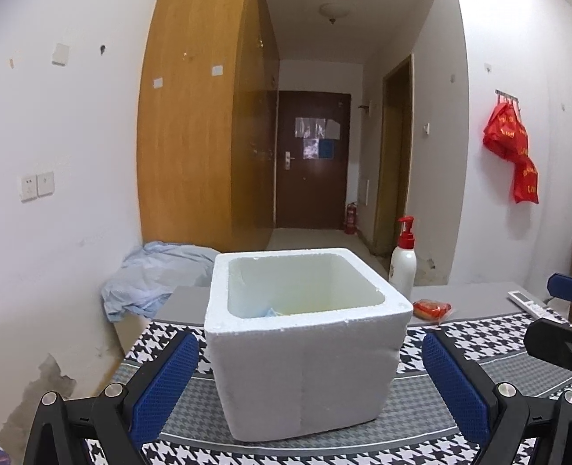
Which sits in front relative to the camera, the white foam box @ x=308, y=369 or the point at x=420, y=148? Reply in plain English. The white foam box @ x=308, y=369 and the point at x=420, y=148 differ in depth, and the closer of them is the white foam box @ x=308, y=369.
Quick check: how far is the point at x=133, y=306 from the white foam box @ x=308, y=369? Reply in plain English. The point at x=133, y=306 and the white foam box @ x=308, y=369 sit about 1.10 m from each other.
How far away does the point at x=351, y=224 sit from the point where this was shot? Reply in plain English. From where the picture was taken, the point at x=351, y=224 is about 3.77 m away.
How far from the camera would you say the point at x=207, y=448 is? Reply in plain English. The distance between the lens and the point at x=207, y=448 is 0.22 m.
